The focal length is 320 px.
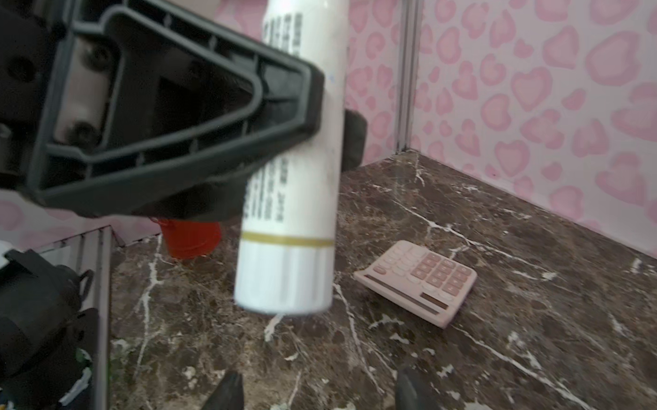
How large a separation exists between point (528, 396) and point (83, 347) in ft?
1.622

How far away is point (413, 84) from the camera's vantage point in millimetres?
808

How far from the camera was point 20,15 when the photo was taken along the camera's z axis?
0.086 metres

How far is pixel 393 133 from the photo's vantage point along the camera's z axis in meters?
0.882

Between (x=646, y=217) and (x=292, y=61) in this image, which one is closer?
(x=292, y=61)

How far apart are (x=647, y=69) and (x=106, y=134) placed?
65.3 centimetres

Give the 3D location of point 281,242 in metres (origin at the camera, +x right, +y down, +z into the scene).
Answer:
(-0.011, 0.008, 0.074)

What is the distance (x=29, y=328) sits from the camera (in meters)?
0.266

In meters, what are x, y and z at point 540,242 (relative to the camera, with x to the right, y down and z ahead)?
(0.334, 0.053, 0.521)

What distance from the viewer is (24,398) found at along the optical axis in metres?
0.297

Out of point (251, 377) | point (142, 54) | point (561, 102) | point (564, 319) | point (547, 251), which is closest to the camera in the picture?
point (142, 54)

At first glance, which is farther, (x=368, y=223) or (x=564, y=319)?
(x=368, y=223)

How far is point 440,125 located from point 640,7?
0.384m

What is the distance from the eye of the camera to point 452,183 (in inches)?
27.07

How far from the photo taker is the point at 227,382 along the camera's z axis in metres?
0.084

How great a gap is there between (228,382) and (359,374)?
0.994 ft

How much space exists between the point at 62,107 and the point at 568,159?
0.698 meters

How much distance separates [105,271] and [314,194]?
0.554 meters

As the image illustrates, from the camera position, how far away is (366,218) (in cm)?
58.8

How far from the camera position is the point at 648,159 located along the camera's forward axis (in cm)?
48.3

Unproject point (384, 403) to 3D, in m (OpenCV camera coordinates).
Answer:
(0.055, 0.183, 0.330)

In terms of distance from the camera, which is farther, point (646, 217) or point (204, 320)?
point (646, 217)

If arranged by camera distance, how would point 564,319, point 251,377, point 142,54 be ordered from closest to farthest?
point 142,54 < point 251,377 < point 564,319
